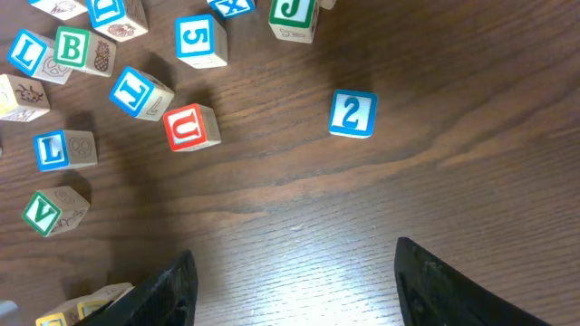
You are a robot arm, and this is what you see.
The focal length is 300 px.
Is the gripper to the right or left of the block @ column 353, row 113 in the image? left
Toward which side of the frame must the block @ column 353, row 113 be moved to get to the red-lettered cube @ column 190, row 121? Say left or right. left
fingertips short of the red-lettered cube @ column 190, row 121 after moving the gripper 23 cm forward? no
Which vertical image direction should the gripper follow to line up with the block @ column 353, row 113? up
